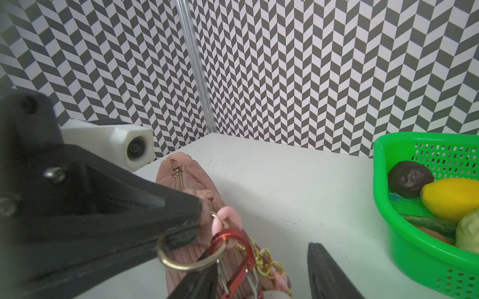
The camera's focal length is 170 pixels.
the small reddish clasp side relative to gripper (left/right) = left
hand lateral shift for the basket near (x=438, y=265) (centimeters) = right: 17.8
forward gap from the jaw tips along the approach axis to the basket (centimeters) = 3.7
the small reddish clasp camera depth (centimeters) = 8.4
